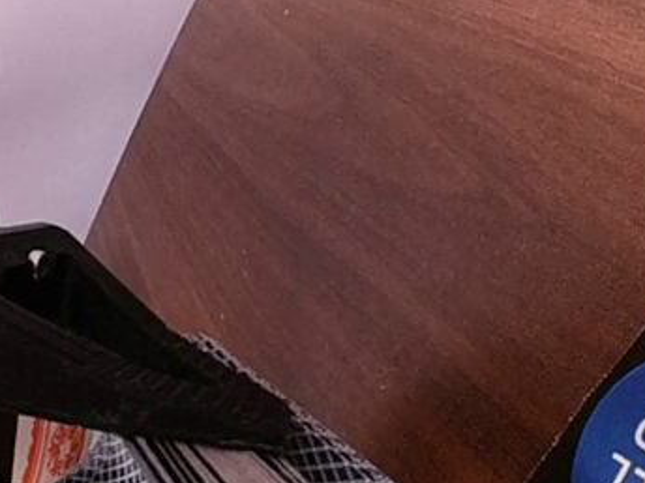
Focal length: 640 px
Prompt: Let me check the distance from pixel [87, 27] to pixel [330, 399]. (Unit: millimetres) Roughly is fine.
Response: 321 millimeters

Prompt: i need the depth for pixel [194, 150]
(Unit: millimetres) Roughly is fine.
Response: 299 millimeters

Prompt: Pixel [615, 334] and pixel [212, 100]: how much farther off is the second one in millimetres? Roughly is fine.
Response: 172 millimeters

